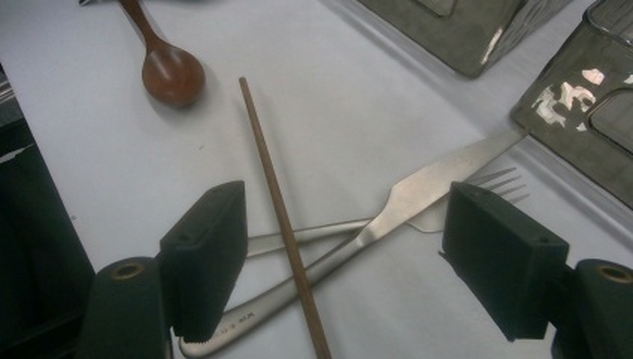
Of the surface at (569, 124) and the surface at (488, 301), which one is farther from the camera? Return JSON.
Answer: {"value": "surface at (569, 124)"}
What distance separates the surface at (270, 243) from the camera (centimeters)? Return JSON.
Answer: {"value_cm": 18.4}
In this picture, how far from the camera is the surface at (206, 335) (centimeters)? Return JSON.
Answer: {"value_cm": 7.1}
